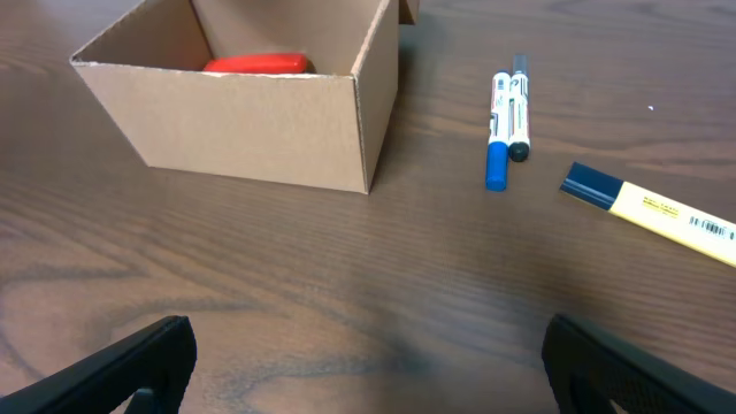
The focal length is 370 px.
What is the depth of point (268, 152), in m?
0.262
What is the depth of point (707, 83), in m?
0.330
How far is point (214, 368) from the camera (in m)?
0.206
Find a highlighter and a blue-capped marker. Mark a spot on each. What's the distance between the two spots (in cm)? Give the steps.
Highlighter: pixel (688, 225), depth ≈ 22.6 cm
Blue-capped marker: pixel (497, 165), depth ≈ 26.8 cm
Offset across the image ≈ 11.1 cm
Depth offset = 26.8 − 22.6 = 4.2 cm
Distance = √(offset across the image² + depth offset²) = √(11.1² + 4.2²) = 11.9 cm
